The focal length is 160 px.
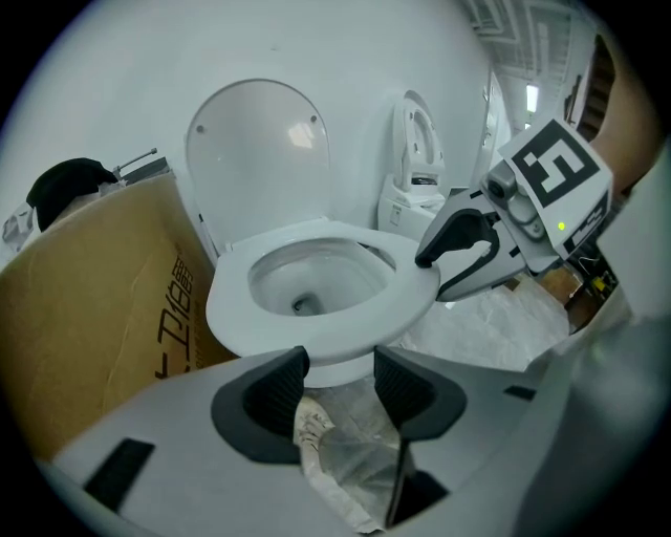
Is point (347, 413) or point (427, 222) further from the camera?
point (427, 222)

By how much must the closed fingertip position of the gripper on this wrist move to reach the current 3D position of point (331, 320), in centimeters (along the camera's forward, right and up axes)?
(0.8, -1.1, 1.4)

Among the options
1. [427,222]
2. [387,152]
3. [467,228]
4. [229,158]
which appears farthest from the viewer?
[387,152]

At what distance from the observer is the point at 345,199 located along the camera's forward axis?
81.1 centimetres

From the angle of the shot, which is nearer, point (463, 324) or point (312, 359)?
point (312, 359)

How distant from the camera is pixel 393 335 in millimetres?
107

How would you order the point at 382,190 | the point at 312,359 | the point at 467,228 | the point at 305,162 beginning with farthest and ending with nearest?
1. the point at 382,190
2. the point at 305,162
3. the point at 467,228
4. the point at 312,359

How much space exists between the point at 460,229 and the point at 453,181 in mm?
1972

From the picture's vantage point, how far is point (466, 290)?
0.408 feet

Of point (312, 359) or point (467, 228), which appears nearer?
point (312, 359)

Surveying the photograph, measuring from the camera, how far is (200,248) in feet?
1.522

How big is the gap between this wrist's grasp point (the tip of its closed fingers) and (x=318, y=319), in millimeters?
27

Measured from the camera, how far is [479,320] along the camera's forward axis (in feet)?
2.192

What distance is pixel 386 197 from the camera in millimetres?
804

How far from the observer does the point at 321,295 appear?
0.529 metres

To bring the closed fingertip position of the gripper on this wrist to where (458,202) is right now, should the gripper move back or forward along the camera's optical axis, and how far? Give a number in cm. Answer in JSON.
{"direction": "forward", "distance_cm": 3.3}

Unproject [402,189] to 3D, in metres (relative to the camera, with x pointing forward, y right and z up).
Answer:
(0.712, 0.334, 0.401)

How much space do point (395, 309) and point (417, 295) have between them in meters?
0.027

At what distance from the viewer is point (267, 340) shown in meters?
0.106

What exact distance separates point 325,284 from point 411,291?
39.5cm

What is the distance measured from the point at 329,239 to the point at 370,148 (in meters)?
0.652

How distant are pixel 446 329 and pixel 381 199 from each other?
0.774m

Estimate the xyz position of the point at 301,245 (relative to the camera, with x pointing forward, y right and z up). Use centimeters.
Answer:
(43.7, -9.6, 6.5)

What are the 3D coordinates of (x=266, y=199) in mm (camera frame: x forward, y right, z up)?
(370, -177, 179)

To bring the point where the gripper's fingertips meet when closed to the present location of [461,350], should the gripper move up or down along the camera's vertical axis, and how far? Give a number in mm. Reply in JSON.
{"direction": "down", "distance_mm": 323}

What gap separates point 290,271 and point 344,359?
0.415 m

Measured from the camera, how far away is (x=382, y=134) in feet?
2.256
